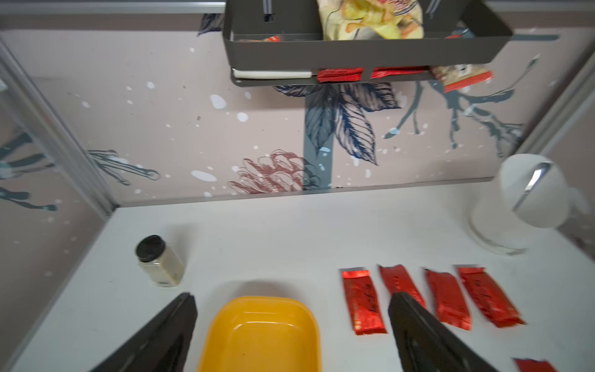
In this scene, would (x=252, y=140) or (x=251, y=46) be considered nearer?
(x=251, y=46)

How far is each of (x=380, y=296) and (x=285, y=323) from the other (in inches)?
7.39

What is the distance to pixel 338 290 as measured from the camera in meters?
0.410

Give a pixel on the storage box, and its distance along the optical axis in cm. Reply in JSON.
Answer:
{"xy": [261, 334], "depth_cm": 34.6}

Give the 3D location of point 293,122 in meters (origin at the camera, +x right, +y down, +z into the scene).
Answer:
(-0.001, -0.137, 0.508)

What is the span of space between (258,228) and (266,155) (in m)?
0.177

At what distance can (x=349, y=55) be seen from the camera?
10.22 inches

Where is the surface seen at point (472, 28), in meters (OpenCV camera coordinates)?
(0.268, -0.215, 0.312)

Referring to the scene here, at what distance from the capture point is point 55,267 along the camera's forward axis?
44.0cm

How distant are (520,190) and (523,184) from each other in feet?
0.038

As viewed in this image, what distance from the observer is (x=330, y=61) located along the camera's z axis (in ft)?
0.862

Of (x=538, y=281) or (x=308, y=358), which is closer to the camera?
(x=308, y=358)

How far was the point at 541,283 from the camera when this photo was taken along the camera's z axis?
420mm

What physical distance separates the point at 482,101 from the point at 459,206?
0.265 metres

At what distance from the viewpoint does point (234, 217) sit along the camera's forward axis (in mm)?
538

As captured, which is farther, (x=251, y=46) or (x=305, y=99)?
(x=305, y=99)

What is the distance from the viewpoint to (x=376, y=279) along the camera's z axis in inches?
16.78

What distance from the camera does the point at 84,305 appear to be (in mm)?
388
